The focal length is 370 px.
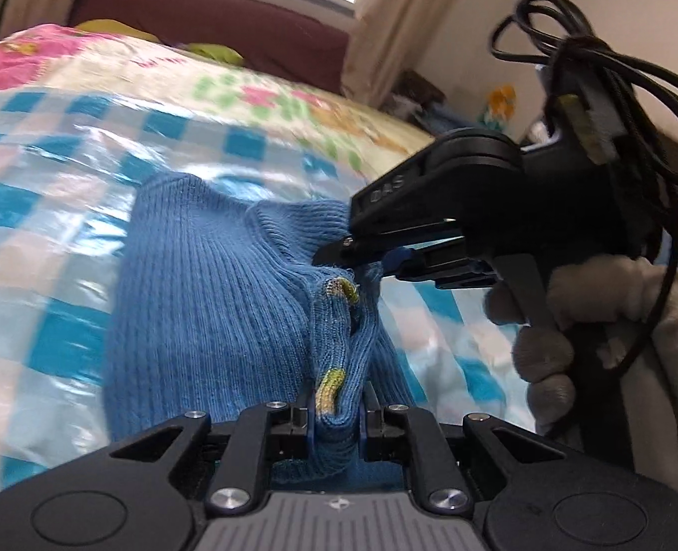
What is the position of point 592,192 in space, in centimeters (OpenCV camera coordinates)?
(8.9, -3.1, 10.7)

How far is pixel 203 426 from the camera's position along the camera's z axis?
0.281ft

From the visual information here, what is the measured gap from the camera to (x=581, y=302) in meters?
0.112

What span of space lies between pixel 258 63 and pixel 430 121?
3.169 feet

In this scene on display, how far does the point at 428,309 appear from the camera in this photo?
1.218 ft

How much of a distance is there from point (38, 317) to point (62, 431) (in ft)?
0.260

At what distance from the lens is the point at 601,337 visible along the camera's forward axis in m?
0.109

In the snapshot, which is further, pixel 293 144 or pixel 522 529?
pixel 293 144

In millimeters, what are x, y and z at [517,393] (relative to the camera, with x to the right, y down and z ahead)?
(176, 113, 324)

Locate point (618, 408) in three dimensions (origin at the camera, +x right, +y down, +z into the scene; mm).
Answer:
(97, 44, 96)

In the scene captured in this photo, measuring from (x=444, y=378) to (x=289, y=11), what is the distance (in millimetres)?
2120

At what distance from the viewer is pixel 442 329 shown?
13.96 inches

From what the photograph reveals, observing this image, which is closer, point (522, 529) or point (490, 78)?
point (522, 529)

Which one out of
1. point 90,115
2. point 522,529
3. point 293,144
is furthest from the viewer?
point 293,144

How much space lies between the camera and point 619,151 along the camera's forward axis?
8.6cm

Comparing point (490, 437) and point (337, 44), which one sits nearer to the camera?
point (490, 437)

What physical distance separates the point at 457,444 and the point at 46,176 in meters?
0.377

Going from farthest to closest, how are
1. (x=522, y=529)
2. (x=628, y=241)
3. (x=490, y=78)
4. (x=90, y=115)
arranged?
(x=490, y=78) > (x=90, y=115) > (x=628, y=241) > (x=522, y=529)

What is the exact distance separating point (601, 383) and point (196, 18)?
220.0 centimetres

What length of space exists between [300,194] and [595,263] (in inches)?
14.05

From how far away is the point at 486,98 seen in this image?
1.817 metres

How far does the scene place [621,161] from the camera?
88 mm

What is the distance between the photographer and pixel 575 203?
4.51 inches
